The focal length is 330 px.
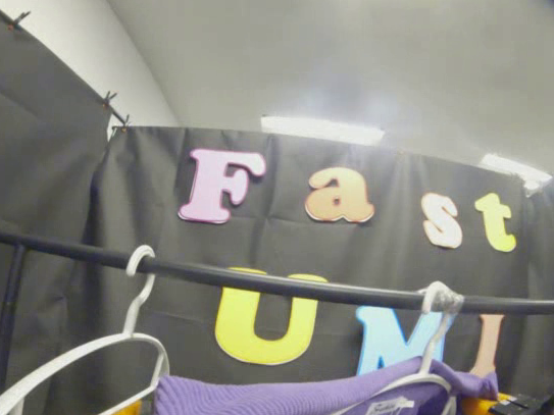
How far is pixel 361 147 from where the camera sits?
4.110 ft

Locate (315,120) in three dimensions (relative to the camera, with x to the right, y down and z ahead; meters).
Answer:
(0.388, -0.853, 2.808)

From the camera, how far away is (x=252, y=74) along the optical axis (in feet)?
7.467

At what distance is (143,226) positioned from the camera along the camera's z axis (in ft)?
3.208

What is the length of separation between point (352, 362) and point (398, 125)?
2439 mm

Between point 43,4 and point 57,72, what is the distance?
0.465m

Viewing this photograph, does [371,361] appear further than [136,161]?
No

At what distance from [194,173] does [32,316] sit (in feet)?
2.499

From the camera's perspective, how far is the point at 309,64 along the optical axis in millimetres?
2135

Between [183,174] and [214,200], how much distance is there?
165mm

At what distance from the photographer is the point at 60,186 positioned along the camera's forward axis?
2.873ft

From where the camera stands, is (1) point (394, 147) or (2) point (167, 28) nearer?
(2) point (167, 28)

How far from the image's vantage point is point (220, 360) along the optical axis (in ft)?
2.605

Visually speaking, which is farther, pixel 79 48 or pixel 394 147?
pixel 394 147

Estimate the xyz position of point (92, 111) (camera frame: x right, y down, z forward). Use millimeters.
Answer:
(-685, -452, 1078)

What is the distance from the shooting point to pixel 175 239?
3.241 feet

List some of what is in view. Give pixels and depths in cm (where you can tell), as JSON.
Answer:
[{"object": "empty hanger", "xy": [70, 391]}, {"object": "purple knit sweater", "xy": [233, 413], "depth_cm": 10.5}]

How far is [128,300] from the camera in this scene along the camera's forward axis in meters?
0.834
